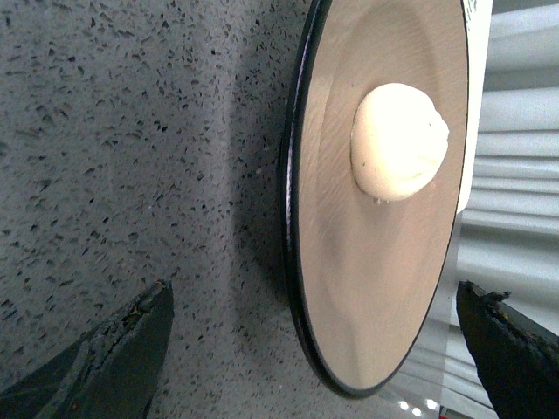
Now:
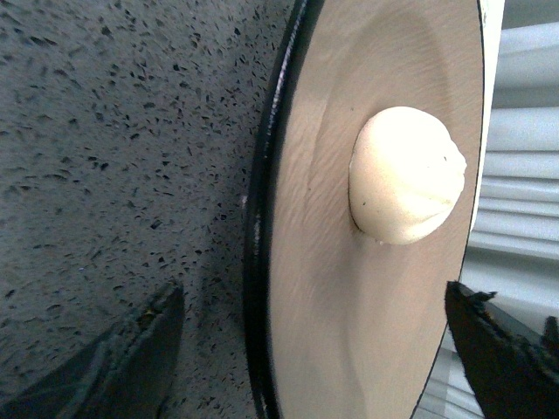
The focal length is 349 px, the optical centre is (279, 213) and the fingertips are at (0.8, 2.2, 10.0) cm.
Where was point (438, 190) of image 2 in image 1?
[424, 152]
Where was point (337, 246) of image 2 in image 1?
[341, 202]
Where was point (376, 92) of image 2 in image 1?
[373, 72]
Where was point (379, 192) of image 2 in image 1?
[376, 154]
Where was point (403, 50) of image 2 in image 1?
[395, 35]
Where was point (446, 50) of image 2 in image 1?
[433, 34]
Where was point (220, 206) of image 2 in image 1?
[246, 166]
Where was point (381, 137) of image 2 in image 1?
[377, 109]
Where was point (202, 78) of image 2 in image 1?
[232, 61]
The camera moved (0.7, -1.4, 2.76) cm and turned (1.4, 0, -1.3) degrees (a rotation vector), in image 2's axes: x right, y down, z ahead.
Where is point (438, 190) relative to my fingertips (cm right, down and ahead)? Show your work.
Same point in image 1: (424, 152)
Lens distortion: small
Corrected for the turn = (424, 152) rotated by (-1.4, 0, 1.3) degrees = (425, 164)
Disparity in y = 164 - 190 = -26 px
Pixels from centre = 164 - 213 = -49 px
Depth = (focal length · move down - pixels from centre · move ahead) / disparity = (349 · (-1.4) - (-49) · 2.76) / (-26) = (-488.6 - (-135.24)) / (-26) = -353.36 / (-26) = 13.6 cm
Right of the camera = (x - centre x) · depth / focal length = (438 - 279) · 13.6 / 349 = 6.2 cm
Down from the camera = (y - centre y) · depth / focal length = (190 - 213) · 13.6 / 349 = -0.9 cm
Offset = (right, down, depth) - fingertips = (6.2, -0.9, 13.6) - (0.8, 2.2, 10.0) = (5.4, -3.1, 3.6) cm
If I closed now, would that point be between the fingertips? no
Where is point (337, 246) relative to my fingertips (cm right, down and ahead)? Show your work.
Same point in image 1: (341, 202)
Lens distortion: small
Corrected for the turn = (341, 202) rotated by (-1.4, 0, 1.3) degrees = (341, 212)
Disparity in y = 212 - 246 = -34 px
Pixels from centre = 212 - 213 = -1 px
Depth = (focal length · move down - pixels from centre · move ahead) / disparity = (349 · (-1.4) - (-1) · 2.76) / (-34) = (-488.6 - (-2.76)) / (-34) = -485.84 / (-34) = 14.3 cm
Right of the camera = (x - centre x) · depth / focal length = (337 - 279) · 14.3 / 349 = 2.4 cm
Down from the camera = (y - centre y) · depth / focal length = (246 - 213) · 14.3 / 349 = 1.4 cm
Offset = (right, down, depth) - fingertips = (2.4, 1.4, 14.3) - (0.8, 2.2, 10.0) = (1.6, -0.8, 4.3) cm
If I closed now, would that point be between the fingertips? no
